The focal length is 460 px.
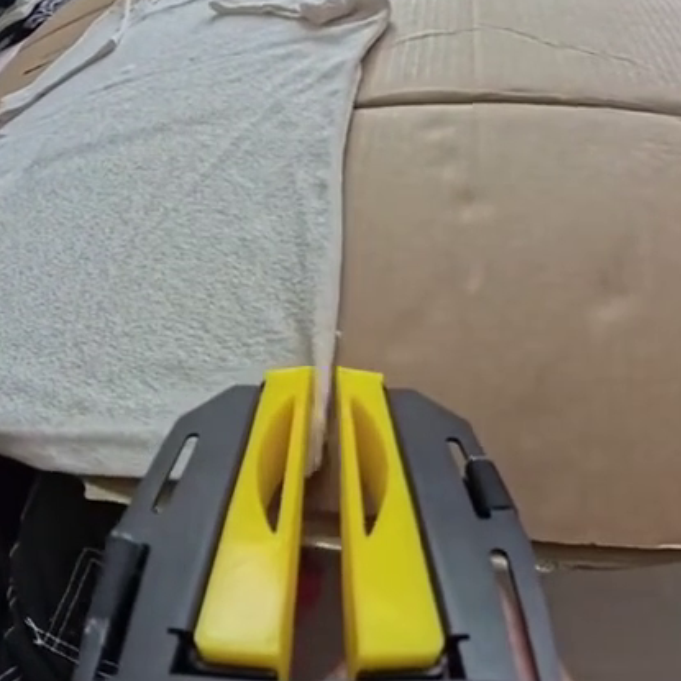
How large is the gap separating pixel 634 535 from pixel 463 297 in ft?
0.596

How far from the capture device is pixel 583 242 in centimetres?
30.0

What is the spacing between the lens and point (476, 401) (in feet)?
0.888

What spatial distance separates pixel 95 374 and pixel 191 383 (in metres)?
0.098

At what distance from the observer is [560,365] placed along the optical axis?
268 mm

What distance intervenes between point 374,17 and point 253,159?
0.259m

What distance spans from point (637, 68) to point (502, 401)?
38.8 cm

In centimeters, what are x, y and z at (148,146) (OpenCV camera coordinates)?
(-21.6, -22.5, 47.9)

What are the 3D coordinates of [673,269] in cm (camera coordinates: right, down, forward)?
(23.2, -5.3, 27.5)

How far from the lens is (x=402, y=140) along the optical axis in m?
0.383

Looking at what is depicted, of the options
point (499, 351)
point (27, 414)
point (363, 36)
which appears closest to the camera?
point (499, 351)

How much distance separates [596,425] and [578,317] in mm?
71

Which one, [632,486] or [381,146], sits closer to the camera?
[632,486]

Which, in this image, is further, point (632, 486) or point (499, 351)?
point (499, 351)

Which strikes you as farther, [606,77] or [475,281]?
[606,77]

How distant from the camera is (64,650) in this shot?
29.4 cm

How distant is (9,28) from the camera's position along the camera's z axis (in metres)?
1.189

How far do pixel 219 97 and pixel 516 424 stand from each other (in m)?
0.469

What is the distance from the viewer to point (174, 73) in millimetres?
557

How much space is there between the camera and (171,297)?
0.359 meters

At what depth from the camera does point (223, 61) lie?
0.532m

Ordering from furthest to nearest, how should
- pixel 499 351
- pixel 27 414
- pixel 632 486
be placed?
pixel 27 414 → pixel 499 351 → pixel 632 486

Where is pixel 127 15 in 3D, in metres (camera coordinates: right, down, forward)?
(-0.431, -0.687, 0.773)
